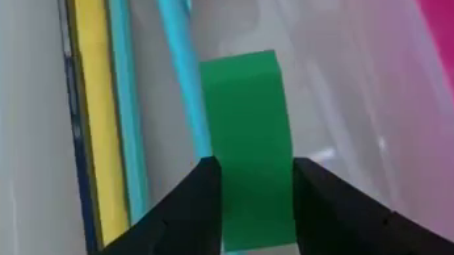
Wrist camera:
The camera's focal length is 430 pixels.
Query: What does the small green rectangular eraser at (242, 78) measure across? Reply in plain English.
Result: Looks like 1.8 centimetres.
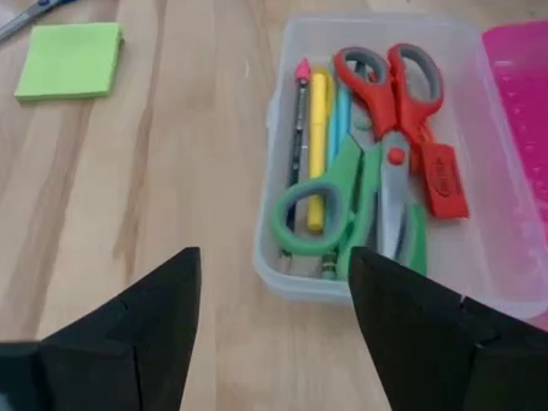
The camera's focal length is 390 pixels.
Query: What does the orange eraser at (446, 198) measure across? Reply in plain English.
Result: Looks like 2.1 centimetres.
